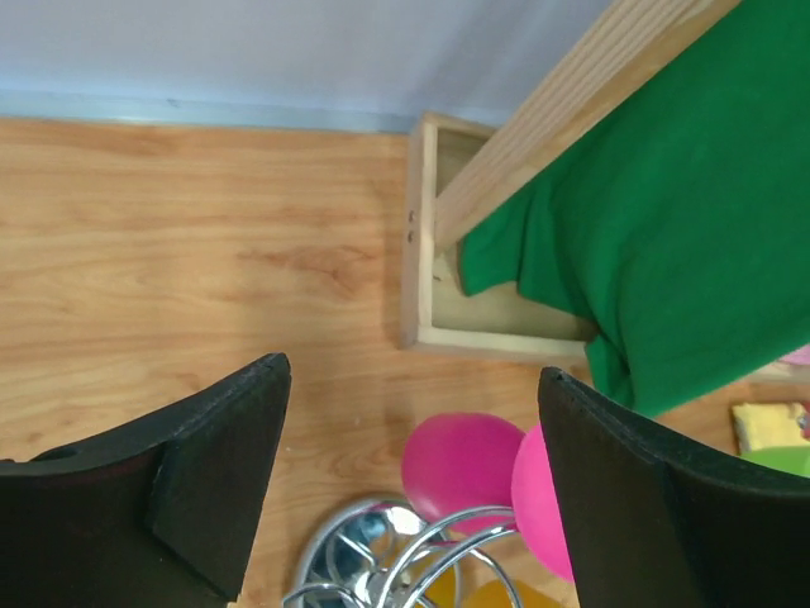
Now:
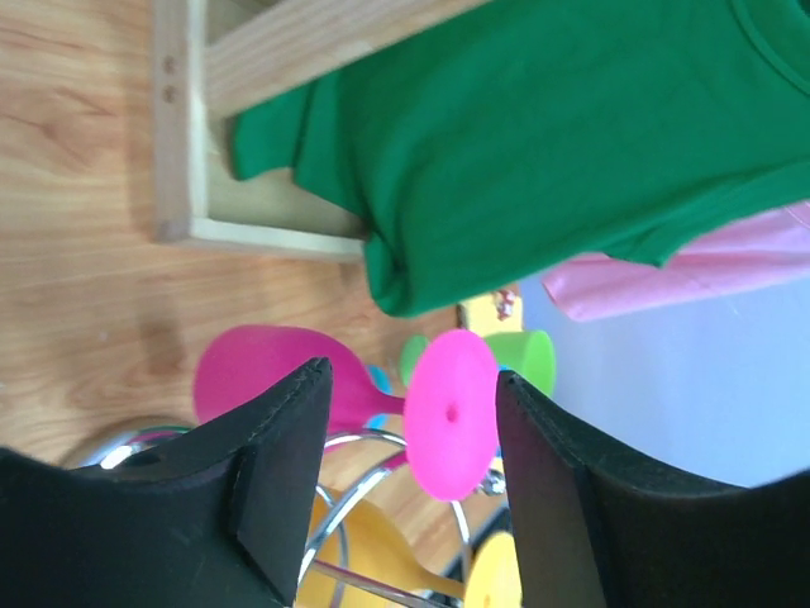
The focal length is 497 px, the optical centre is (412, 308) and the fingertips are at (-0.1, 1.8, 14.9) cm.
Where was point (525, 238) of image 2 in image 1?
[746, 326]
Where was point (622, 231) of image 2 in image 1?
out of view
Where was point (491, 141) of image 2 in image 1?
[690, 227]
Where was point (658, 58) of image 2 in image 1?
out of view
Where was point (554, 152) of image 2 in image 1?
[760, 226]
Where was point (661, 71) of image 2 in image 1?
out of view
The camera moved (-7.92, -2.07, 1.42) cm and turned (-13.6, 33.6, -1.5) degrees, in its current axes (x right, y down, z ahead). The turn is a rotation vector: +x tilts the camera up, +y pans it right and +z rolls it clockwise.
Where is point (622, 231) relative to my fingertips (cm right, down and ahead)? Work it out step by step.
Same point in image 1: out of view, so can't triangulate
Depth by eye ≈ 34.1 cm
Right of the camera = (x − centre x) × depth / focal length = (622 − 412) × 34.1 / 497 = 14.4 cm
Down from the camera = (y − centre y) × depth / focal length = (231 − 308) × 34.1 / 497 = -5.3 cm
From the fingertips = (right, down, depth) − fingertips = (14.4, -5.3, 34.1) − (-0.1, 1.8, 14.9) = (14.5, -7.1, 19.2) cm
If I closed now, would that point be between the fingertips? no
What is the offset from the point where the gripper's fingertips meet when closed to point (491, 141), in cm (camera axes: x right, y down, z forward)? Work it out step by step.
Same point in image 1: (690, 227)
Lens distortion: small
Without the rotation = (690, 227) rotated by (13.6, -33.6, 1.5) degrees = (383, 119)
Disparity in x = 383 − 491 = -108 px
Pixels from centre = 383 − 412 = -29 px
Depth = (focal length × move right − pixels from centre × move ahead) / disparity = (497 × (-7.92) − (-29) × 1.42) / (-108) = (-3936.24 − (-41.18)) / (-108) = -3895.06 / (-108) = 36.1 cm
Right of the camera = (x − centre x) × depth / focal length = (491 − 412) × 36.1 / 497 = 5.7 cm
Down from the camera = (y − centre y) × depth / focal length = (141 − 308) × 36.1 / 497 = -12.1 cm
From the fingertips = (right, down, depth) − fingertips = (5.7, -12.1, 36.1) − (-0.1, 1.8, 14.9) = (5.8, -13.9, 21.2) cm
If I closed now, would that point be between the fingertips? no
